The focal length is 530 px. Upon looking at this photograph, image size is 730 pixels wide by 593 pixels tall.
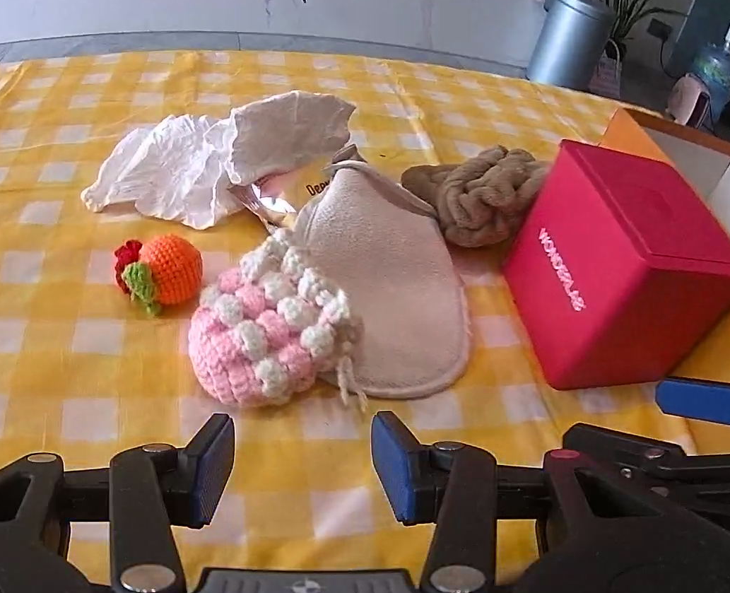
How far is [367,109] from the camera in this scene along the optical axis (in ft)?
1.65

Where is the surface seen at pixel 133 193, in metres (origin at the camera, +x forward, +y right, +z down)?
(0.336, -0.159, -0.073)

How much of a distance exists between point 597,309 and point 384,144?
0.26 meters

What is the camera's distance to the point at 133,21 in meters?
1.40

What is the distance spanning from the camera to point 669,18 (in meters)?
2.03

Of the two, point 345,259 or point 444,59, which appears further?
point 444,59

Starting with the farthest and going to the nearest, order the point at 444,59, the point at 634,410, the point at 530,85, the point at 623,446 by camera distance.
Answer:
the point at 444,59, the point at 530,85, the point at 634,410, the point at 623,446

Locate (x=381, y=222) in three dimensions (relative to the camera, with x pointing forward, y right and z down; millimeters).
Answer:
(339, 11, -47)

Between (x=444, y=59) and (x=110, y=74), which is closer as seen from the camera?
(x=110, y=74)

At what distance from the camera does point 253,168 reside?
1.115 feet

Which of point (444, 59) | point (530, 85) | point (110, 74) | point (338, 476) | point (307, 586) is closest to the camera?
point (307, 586)

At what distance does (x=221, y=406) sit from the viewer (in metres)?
0.26

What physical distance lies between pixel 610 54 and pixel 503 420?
79.98 inches

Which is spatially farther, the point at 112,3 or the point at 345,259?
the point at 112,3

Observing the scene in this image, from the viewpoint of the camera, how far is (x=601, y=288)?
0.28m

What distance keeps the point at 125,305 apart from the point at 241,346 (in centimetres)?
9.0

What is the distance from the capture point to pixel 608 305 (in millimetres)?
272

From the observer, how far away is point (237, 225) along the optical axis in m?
0.35

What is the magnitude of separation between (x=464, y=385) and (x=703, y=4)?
2768 millimetres

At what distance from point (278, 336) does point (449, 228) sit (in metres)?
0.16

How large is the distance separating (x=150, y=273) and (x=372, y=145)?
256 millimetres

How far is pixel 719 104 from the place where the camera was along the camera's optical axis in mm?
2131

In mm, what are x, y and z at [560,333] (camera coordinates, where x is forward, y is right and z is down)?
(314, 123, 23)
